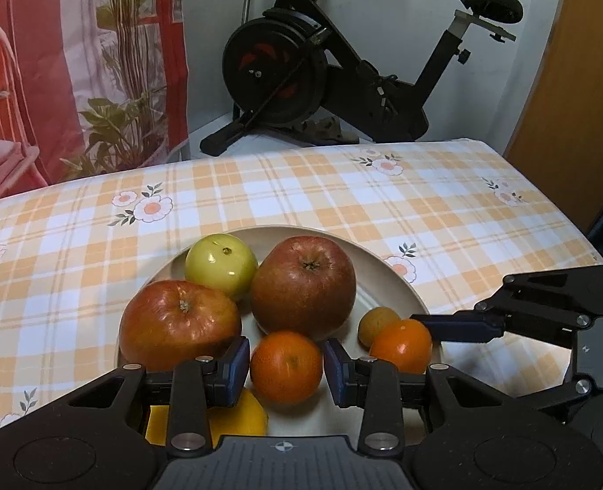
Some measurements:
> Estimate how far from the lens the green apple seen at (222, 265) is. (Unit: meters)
0.192
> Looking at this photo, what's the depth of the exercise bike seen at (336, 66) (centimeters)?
106.0
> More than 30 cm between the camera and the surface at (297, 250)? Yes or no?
No.
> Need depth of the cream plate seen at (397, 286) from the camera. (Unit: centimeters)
22.2
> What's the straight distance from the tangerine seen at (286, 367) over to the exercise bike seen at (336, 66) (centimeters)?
115.8
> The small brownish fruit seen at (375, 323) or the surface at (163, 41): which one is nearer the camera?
small brownish fruit seen at (375, 323)
